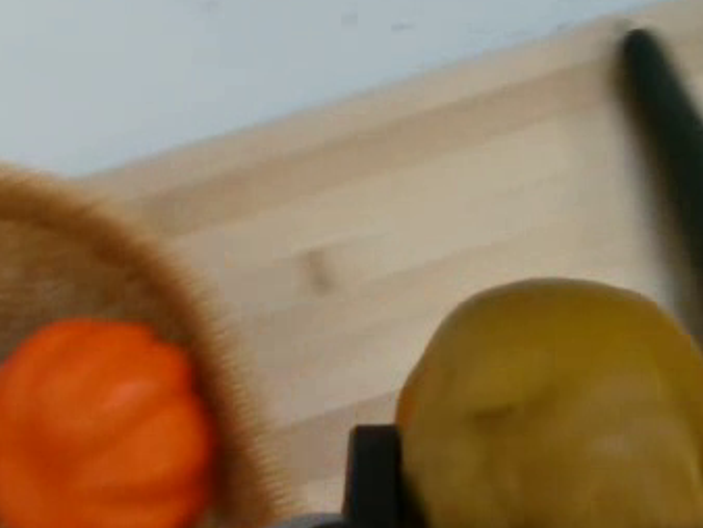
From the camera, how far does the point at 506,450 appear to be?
15.9cm

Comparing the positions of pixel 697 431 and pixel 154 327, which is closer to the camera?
pixel 697 431

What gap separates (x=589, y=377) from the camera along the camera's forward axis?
6.37 inches

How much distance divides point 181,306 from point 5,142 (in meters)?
0.194

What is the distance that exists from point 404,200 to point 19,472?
0.649ft

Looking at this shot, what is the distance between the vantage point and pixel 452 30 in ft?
1.891

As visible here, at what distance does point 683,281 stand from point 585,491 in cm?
34.0

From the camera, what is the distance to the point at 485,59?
552 millimetres

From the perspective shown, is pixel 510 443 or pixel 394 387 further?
pixel 394 387

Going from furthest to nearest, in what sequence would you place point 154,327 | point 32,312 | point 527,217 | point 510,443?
1. point 527,217
2. point 32,312
3. point 154,327
4. point 510,443

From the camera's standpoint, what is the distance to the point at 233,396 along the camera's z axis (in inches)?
15.16

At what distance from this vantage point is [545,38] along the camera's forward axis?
55.8 centimetres

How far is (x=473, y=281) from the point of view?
0.487 metres

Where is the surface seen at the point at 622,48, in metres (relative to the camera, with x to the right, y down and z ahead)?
(0.115, -0.091, 0.536)

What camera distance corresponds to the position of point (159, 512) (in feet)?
1.258

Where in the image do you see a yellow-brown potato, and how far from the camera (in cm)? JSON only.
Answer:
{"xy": [575, 477], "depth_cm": 15.4}

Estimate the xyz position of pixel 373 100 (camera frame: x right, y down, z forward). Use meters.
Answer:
(0.009, -0.071, 0.544)

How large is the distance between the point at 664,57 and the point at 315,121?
0.485 ft
